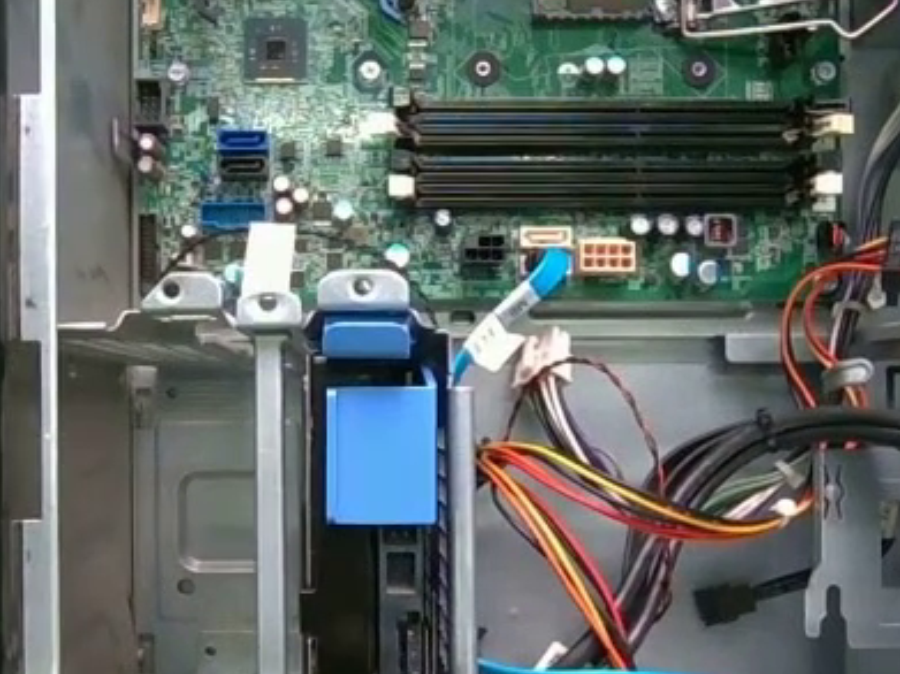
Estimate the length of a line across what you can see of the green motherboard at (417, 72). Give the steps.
Actual size ~ 24.4 cm
Edges: (139, 72), (841, 72)
Apparent size = 841 - 139 = 702 px
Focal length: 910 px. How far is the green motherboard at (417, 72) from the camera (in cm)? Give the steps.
Depth = focal length * actual size / apparent size = 910 * 24.4 / 702 = 31.6 cm
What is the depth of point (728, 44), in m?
0.316
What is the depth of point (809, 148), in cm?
30.5
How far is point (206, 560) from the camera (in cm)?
32.8
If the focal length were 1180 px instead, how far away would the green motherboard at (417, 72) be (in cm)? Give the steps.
Depth = focal length * actual size / apparent size = 1180 * 24.4 / 702 = 41.0 cm
